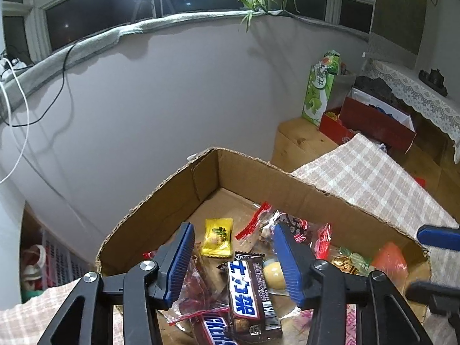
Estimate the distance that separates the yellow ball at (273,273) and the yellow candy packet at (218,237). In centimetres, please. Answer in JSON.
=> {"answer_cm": 6.1}
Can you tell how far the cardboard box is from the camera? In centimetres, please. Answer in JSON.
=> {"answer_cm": 17.6}
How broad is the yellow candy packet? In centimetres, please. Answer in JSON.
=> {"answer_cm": 2.6}
